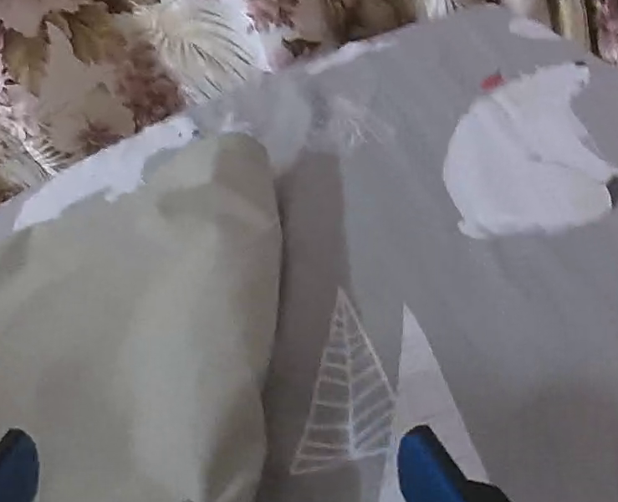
Question: Relative to the camera, is the spot at pixel (x=8, y=173) nearer than the spot at pixel (x=225, y=114)?
Answer: No

Question: Which one is closer up, the spot at pixel (x=180, y=91) or the spot at pixel (x=424, y=159)?
Answer: spot at pixel (x=424, y=159)

Question: What is the depth value of the spot at pixel (x=266, y=261)? [mm]
Answer: 207

Question: Would you say the spot at pixel (x=373, y=489) sits under 200 millimetres away from the camera?
Answer: Yes

